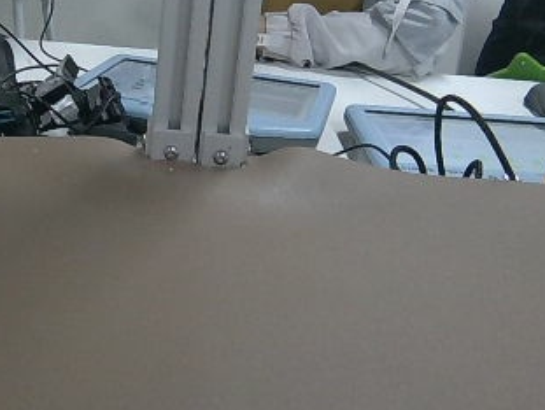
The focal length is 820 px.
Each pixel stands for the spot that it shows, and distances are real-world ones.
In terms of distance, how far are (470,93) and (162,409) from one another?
969mm

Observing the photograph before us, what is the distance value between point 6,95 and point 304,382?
51.6 cm

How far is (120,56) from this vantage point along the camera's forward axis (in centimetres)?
106.6

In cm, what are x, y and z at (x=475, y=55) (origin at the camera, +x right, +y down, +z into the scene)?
(47.8, -35.7, 197.6)

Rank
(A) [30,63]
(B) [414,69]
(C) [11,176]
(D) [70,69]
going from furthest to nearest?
(B) [414,69] → (A) [30,63] → (D) [70,69] → (C) [11,176]

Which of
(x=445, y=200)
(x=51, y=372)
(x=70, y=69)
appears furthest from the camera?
(x=70, y=69)

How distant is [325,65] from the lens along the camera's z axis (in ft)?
4.055

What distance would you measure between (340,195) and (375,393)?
19.9cm

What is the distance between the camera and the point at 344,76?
1.234 meters

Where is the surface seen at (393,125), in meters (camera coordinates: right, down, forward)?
(0.135, -0.091, 0.938)

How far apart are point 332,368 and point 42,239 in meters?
0.168

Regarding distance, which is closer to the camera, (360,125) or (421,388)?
(421,388)

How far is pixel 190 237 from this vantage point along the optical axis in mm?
455

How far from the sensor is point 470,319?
1.378 ft

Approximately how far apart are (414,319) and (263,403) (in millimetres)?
106

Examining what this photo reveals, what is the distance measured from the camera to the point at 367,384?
359 millimetres

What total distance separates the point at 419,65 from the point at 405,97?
11.1 cm

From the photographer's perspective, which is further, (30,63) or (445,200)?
(30,63)

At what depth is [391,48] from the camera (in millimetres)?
1226

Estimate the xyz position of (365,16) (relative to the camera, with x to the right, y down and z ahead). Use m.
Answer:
(0.141, -0.286, 1.241)

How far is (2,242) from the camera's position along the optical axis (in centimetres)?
42.0

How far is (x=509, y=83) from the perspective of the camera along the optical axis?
1.279 meters

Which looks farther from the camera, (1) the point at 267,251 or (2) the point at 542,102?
(2) the point at 542,102
